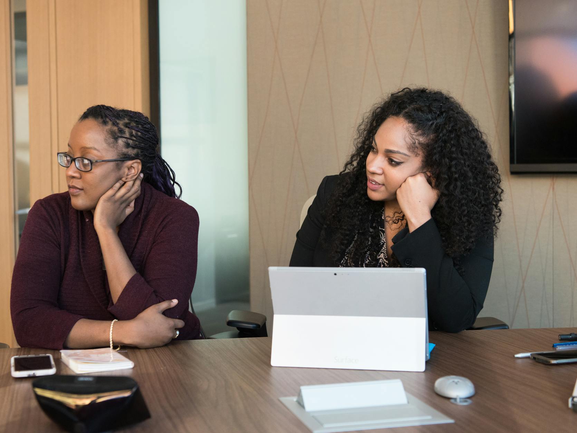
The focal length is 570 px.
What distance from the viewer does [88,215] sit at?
174cm

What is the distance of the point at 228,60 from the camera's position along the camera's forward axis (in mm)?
3211

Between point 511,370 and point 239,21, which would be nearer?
point 511,370

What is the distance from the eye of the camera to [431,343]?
137 cm

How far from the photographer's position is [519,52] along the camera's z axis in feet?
8.87

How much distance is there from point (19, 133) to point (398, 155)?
2.58 meters

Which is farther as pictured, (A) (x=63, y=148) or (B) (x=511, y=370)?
(A) (x=63, y=148)

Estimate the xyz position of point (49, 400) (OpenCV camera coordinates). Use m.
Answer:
(-0.36, 0.28, 0.85)

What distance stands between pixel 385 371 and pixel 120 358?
1.85 ft

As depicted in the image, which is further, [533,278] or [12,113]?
[12,113]

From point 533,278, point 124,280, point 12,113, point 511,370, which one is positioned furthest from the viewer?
point 12,113

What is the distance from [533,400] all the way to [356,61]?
7.51ft

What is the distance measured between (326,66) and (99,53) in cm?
132

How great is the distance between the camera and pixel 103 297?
64.9 inches

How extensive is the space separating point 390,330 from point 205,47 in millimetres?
2459

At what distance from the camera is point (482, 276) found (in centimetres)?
169

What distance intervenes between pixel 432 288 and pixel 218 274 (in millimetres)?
1851

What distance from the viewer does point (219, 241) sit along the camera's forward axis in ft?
10.7

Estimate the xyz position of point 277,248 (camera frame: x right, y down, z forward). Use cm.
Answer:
(-6, 18, 310)

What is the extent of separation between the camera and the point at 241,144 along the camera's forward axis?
3209 millimetres

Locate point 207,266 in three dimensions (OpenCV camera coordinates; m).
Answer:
(-0.47, 0.29, 3.25)

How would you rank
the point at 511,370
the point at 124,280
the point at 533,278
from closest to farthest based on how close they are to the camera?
the point at 511,370 → the point at 124,280 → the point at 533,278

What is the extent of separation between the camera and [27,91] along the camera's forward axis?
3.37m
